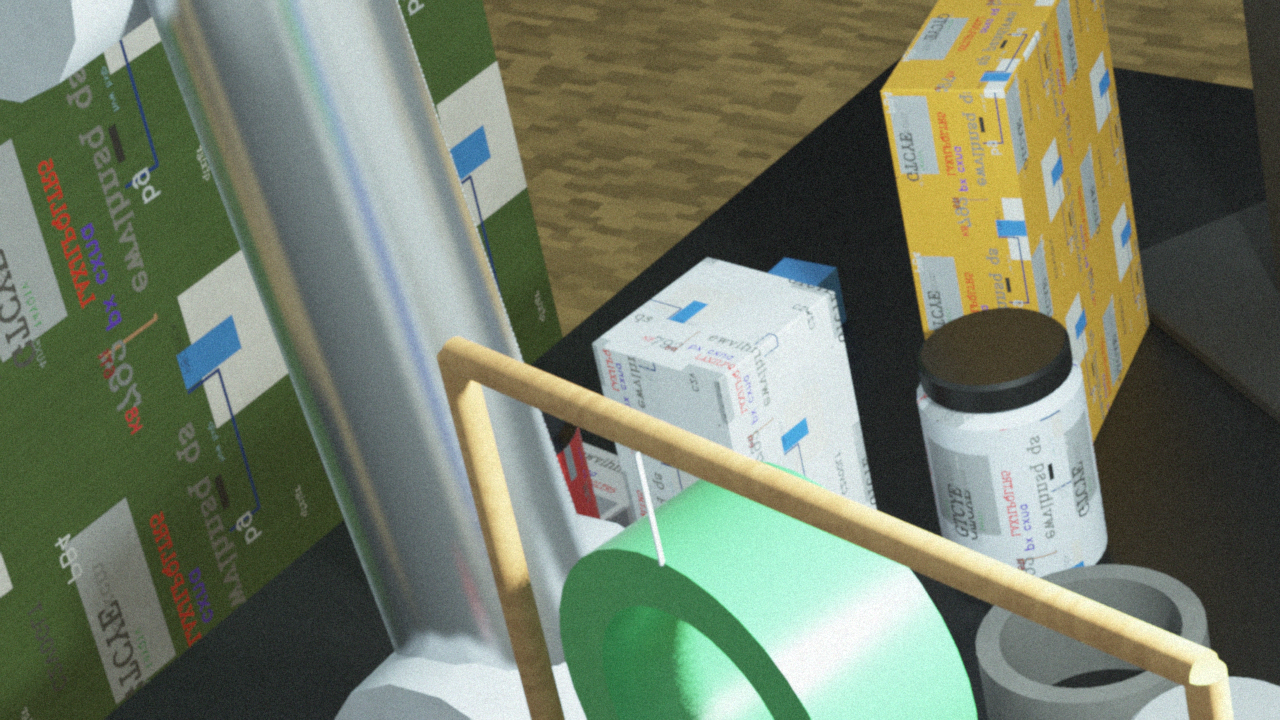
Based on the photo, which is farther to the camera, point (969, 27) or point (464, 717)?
point (969, 27)

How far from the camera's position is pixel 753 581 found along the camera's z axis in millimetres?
924

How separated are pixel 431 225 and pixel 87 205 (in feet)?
2.895

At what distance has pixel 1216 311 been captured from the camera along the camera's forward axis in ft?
5.806

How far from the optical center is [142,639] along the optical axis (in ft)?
7.226

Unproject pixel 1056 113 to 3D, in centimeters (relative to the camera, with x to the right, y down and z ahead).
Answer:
(18.7, -11.1, 163.9)

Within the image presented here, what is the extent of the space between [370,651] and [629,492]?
0.704ft

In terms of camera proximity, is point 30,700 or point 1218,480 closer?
point 1218,480

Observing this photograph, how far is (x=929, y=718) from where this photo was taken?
3.064 ft

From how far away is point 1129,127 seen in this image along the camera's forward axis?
6.445 feet

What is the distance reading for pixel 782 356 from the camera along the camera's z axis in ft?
4.812

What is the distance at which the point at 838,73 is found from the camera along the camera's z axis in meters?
3.681

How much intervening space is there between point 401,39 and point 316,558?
0.559 metres

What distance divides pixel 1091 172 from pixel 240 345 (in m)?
0.702

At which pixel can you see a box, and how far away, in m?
[1020,176], 1.595 m

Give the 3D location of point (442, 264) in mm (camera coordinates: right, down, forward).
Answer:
(-68, -33, 1260)

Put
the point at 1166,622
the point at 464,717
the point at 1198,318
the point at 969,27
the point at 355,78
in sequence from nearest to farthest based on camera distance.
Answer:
the point at 355,78
the point at 464,717
the point at 1166,622
the point at 969,27
the point at 1198,318

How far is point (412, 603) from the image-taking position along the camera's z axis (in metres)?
1.314
